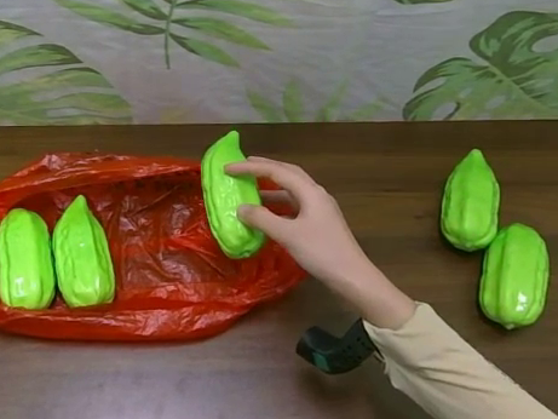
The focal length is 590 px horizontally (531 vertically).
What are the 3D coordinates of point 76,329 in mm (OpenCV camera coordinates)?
(-172, 113, 499)

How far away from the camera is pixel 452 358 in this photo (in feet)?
1.351

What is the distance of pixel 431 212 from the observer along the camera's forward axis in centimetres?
64.4

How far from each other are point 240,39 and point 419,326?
33.1 centimetres

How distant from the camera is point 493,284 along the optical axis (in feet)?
1.875

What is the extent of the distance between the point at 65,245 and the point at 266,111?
293 millimetres

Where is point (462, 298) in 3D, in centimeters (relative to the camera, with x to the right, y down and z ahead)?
(16.9, 8.9, 60.3)

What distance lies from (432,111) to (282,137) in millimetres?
183

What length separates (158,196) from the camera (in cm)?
60.8

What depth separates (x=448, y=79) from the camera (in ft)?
2.208

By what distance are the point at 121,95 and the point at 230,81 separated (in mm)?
123

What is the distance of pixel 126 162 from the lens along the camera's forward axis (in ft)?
1.878

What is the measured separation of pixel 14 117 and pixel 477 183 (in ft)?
1.672

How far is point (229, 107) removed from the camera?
678mm

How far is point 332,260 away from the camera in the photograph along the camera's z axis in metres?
0.434

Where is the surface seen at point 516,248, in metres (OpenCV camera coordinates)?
(0.213, 0.036, 0.587)

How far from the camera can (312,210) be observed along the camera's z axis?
45.1cm
